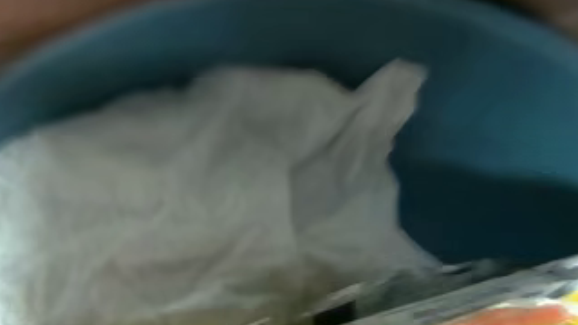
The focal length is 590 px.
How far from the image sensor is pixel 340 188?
0.128 metres

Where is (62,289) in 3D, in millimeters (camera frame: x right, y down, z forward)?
(-44, 25, 112)

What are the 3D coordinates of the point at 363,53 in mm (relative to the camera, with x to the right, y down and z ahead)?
(16, -24, 128)

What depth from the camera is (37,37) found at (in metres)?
0.167

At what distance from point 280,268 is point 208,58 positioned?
0.155 feet

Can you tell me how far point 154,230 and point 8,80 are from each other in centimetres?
4.1

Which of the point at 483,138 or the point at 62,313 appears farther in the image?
the point at 483,138

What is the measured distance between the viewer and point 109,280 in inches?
4.49

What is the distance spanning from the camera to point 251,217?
0.393ft

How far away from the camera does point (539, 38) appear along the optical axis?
4.50 inches

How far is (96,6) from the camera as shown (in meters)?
0.168

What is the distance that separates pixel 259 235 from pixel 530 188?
0.209 feet

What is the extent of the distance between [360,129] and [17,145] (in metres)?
0.073

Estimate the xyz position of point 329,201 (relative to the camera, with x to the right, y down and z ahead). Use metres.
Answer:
(0.009, 0.008, 0.127)

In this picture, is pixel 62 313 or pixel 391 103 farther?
pixel 391 103

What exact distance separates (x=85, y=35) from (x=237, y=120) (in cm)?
3.5

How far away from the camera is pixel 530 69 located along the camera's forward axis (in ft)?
0.387

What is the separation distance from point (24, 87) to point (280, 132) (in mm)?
53

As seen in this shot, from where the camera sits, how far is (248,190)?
121 mm

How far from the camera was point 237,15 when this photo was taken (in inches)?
4.73
